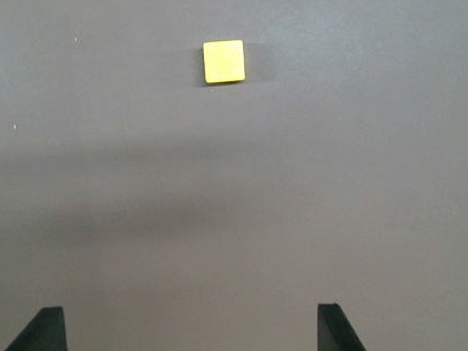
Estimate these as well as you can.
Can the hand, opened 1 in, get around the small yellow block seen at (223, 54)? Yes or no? no
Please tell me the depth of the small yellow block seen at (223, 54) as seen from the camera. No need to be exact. 55 cm
